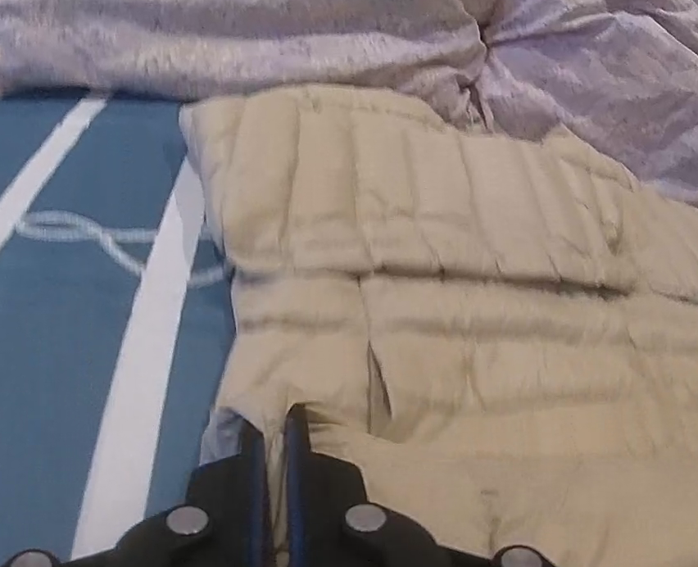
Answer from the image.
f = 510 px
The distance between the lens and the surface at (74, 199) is 33 centimetres.
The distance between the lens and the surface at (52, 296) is 26 centimetres.
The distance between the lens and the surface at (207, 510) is 8 centimetres.
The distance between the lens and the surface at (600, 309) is 32 centimetres.
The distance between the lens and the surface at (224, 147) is 32 centimetres.
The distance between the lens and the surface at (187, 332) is 26 centimetres.
